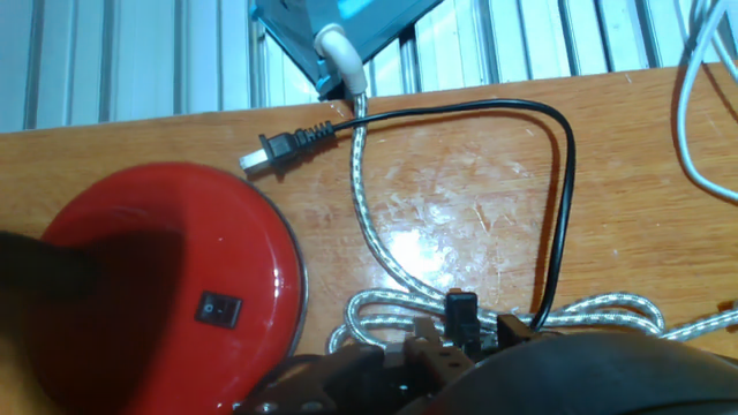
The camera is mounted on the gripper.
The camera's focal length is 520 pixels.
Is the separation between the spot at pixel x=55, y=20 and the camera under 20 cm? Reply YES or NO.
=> NO
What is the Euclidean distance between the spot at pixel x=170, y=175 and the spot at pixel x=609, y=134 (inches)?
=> 9.4
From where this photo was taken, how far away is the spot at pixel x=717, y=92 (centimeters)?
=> 29.3
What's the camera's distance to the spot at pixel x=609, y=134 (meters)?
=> 0.291
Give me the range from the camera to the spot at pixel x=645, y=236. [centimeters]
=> 27.6
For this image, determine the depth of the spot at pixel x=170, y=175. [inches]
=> 10.6
